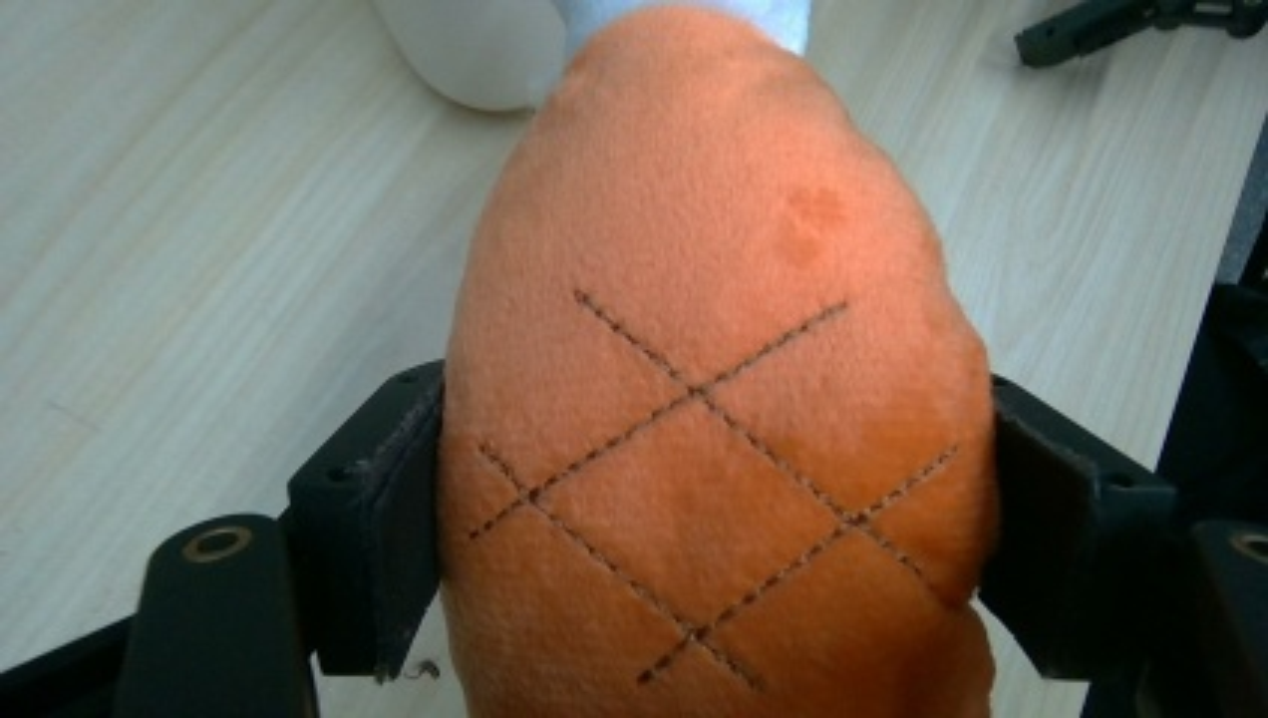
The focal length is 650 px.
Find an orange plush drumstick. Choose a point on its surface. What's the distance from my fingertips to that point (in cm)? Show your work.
Where the fingertips would meet: pixel (689, 402), depth: about 11.4 cm
Orange plush drumstick: pixel (719, 405), depth: about 6.9 cm
Ahead = object depth - fingertip depth = 6.9 - 11.4 = -4.5 cm
Right of the fingertips: about -0.1 cm
Down from the fingertips: about -0.3 cm
Total distance = sqrt(ahead^2 + right^2 + down^2) = sqrt((-4.5)^2 + (-0.1)^2 + (-0.3)^2) = 4.5 cm
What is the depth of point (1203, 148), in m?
0.271
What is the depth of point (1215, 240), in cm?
26.1
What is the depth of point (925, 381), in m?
0.070
